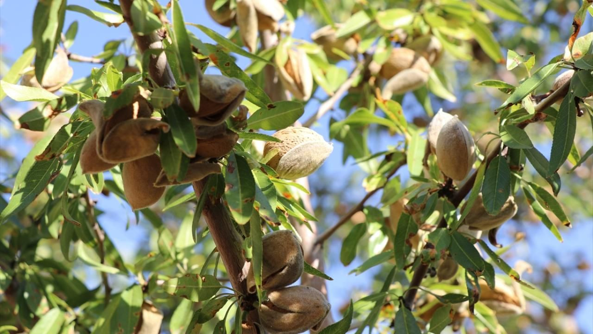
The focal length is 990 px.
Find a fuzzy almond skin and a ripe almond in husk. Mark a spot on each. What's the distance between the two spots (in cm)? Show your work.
Fuzzy almond skin: at (455, 150), depth ~ 57.4 cm
Ripe almond in husk: at (298, 152), depth ~ 54.4 cm
Gap in the image plane ~ 9.2 cm
Depth gap = 57.4 - 54.4 = 3.0 cm
Distance = sqrt(gap in the image plane**2 + depth gap**2) = sqrt(9.2**2 + 3.0**2) = 9.7 cm
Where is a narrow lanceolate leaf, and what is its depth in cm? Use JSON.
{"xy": [563, 133], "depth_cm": 52.7}
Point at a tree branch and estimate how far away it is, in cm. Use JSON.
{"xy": [469, 184], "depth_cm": 59.4}
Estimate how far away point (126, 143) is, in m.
0.44
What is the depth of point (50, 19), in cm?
46.0
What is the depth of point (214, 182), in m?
0.49
